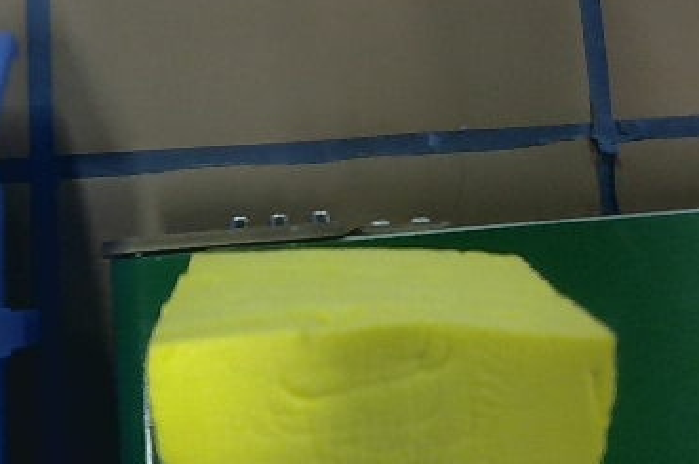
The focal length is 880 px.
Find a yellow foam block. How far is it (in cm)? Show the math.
Pixel: (381, 421)
Opposite edges: (157, 440), (604, 440)
Span in the image = 604 - 157 = 447 px
Actual span ≈ 6.4 cm
Depth = focal length × actual span / span in the image = 880 × 6.4 / 447 = 12.6 cm
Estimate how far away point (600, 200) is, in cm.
37.8
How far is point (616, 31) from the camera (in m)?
0.390
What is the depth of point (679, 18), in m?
0.394
